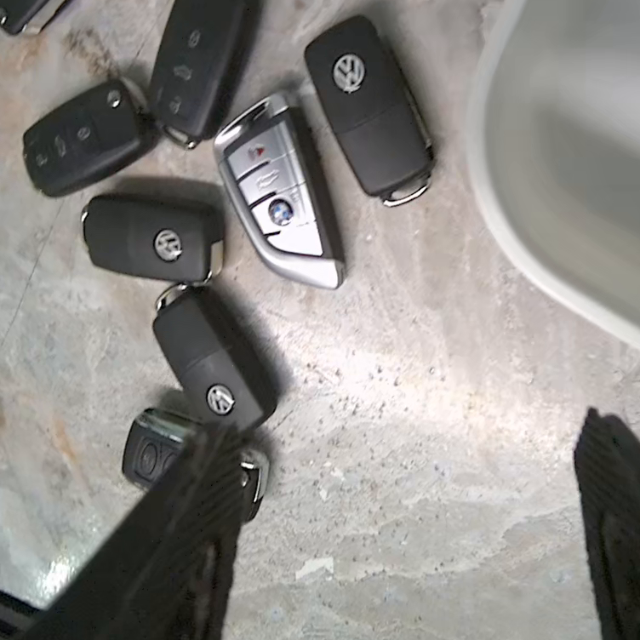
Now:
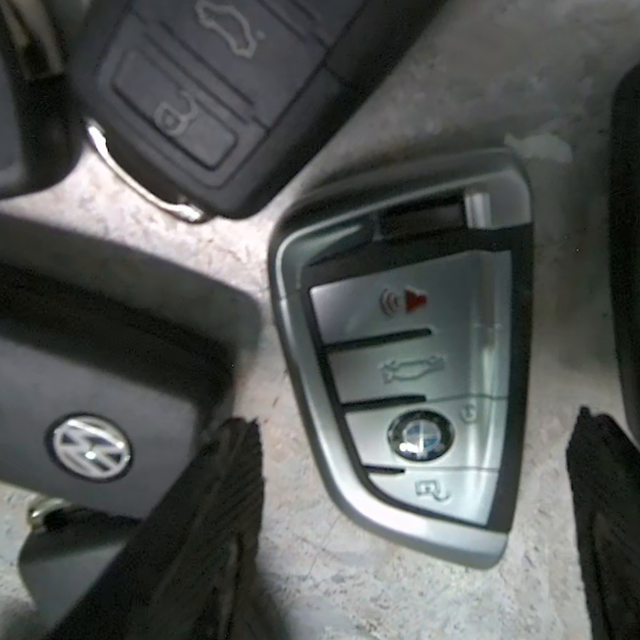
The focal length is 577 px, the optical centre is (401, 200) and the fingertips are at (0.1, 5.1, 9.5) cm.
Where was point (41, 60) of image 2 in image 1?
[142, 109]
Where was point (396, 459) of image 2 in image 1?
[275, 226]
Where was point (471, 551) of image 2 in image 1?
[322, 276]
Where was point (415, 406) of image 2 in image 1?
[274, 197]
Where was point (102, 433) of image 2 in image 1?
[171, 236]
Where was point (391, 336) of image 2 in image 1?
[257, 167]
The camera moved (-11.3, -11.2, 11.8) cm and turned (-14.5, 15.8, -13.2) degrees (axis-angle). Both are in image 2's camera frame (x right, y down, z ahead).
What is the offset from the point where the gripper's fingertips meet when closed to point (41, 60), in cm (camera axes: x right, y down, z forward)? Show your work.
Match in image 1: (142, 109)
Lens distortion: small
Without the rotation = (142, 109) rotated by (14.5, -15.8, 13.2) degrees = (-65, -185)
Shift in y = -185 - 60 = -245 px
Pixels from centre = -185 - 200 = -385 px
Depth = (focal length * move down - pixels from centre * move ahead) / shift = (577 * (-11.2) - (-385) * 11.8) / (-245) = (-6462.4 - (-4543)) / (-245) = -1919.4 / (-245) = 7.8 cm
Right of the camera = (x - centre x) * depth / focal length = (41 - 401) * 7.8 / 577 = -4.9 cm
Down from the camera = (y - centre y) * depth / focal length = (60 - 200) * 7.8 / 577 = -1.9 cm
From the fingertips = (right, down, depth) - fingertips = (-4.9, -1.9, 7.8) - (0.1, 5.1, 9.5) = (-5.0, -7.0, -1.7) cm
Between the fingers? no
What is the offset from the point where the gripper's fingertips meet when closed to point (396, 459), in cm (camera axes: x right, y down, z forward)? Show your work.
Match in image 1: (275, 226)
Lens distortion: small
Without the rotation = (275, 226) rotated by (14.5, -15.8, 13.2) degrees = (102, 19)
Shift in y = 19 - 459 = -440 px
Pixels from centre = 19 - 200 = -181 px
Depth = (focal length * move down - pixels from centre * move ahead) / shift = (577 * (-11.2) - (-181) * 11.8) / (-440) = (-6462.4 - (-2135.8)) / (-440) = -4326.6 / (-440) = 9.8 cm
Right of the camera ≈ -0.1 cm
Down from the camera ≈ 4.1 cm
From the fingertips = (right, down, depth) - fingertips = (-0.1, 4.1, 9.8) - (0.1, 5.1, 9.5) = (-0.2, -1.0, 0.3) cm
Between the fingers? maybe
